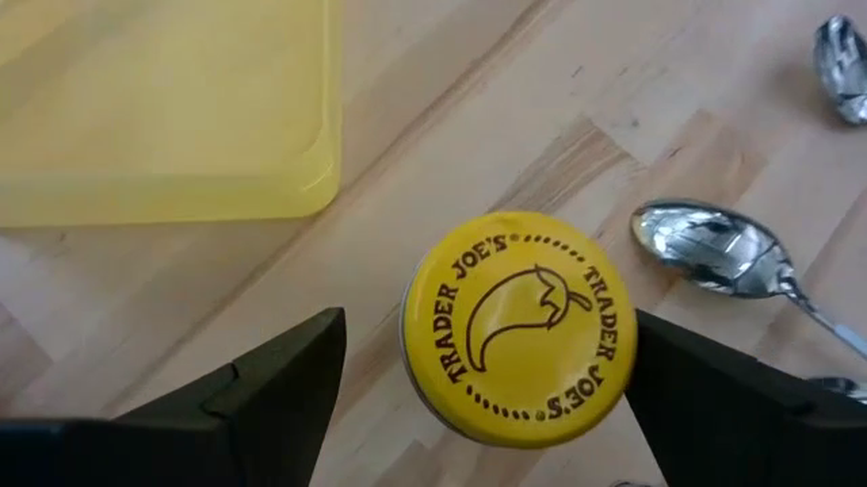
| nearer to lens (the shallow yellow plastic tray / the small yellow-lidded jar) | small yellow-lidded jar |
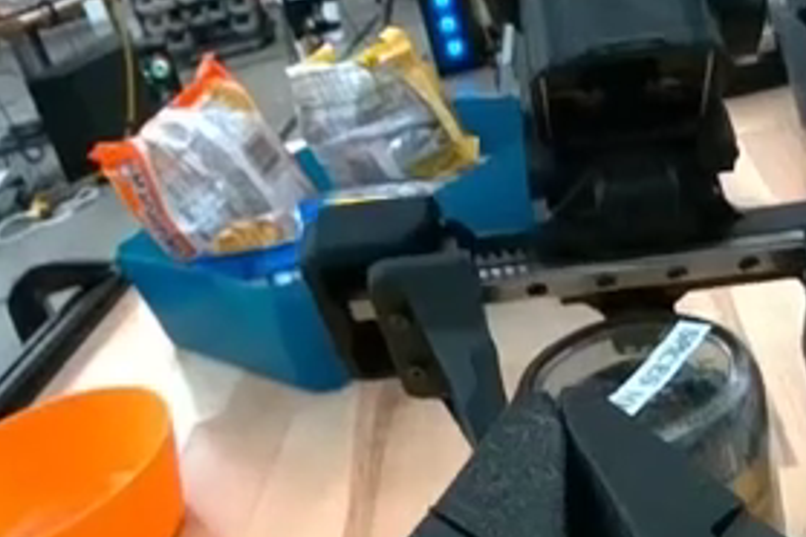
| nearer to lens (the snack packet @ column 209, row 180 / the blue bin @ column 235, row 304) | blue bin |
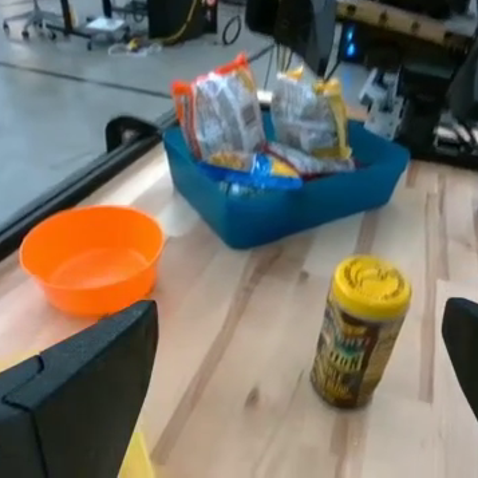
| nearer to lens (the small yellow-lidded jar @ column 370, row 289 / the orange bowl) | small yellow-lidded jar |
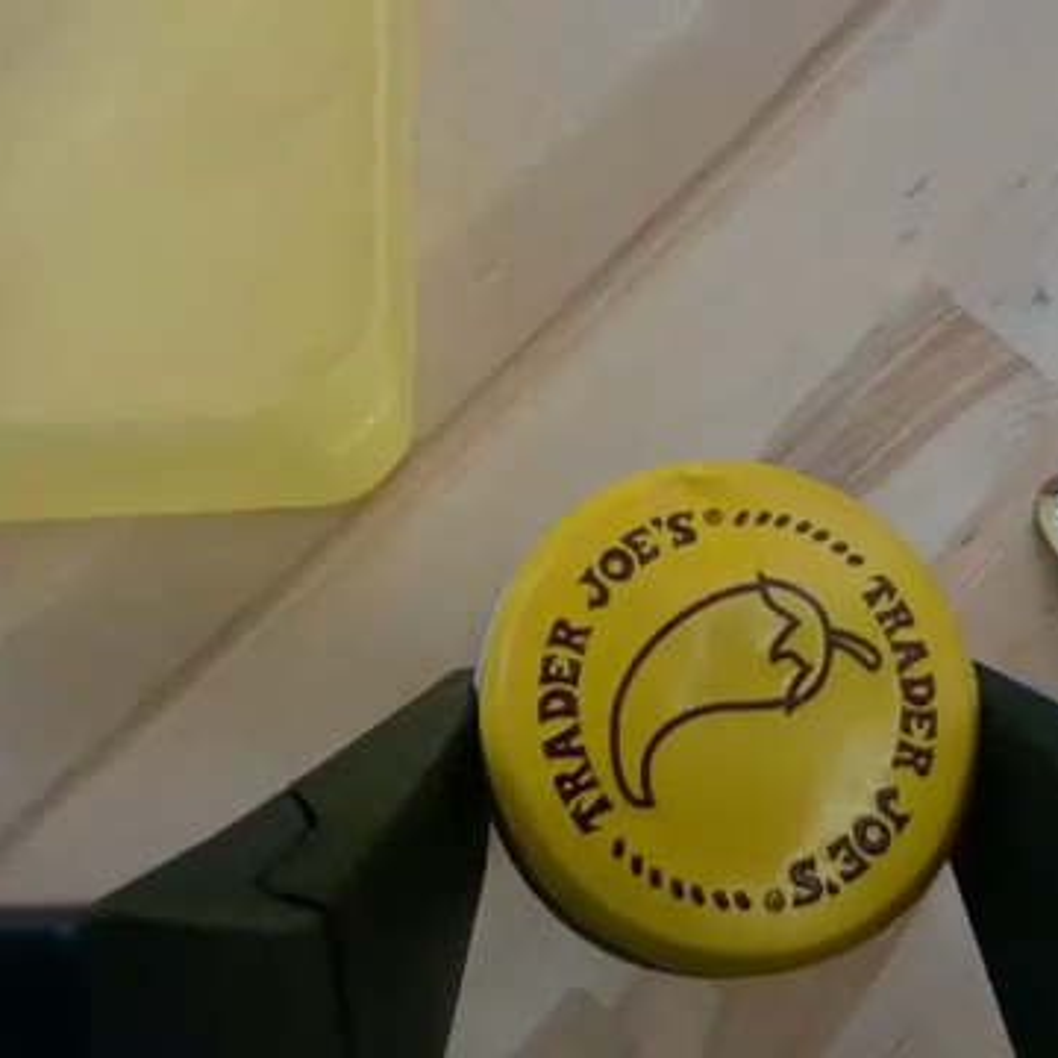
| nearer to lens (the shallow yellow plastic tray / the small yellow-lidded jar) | small yellow-lidded jar |
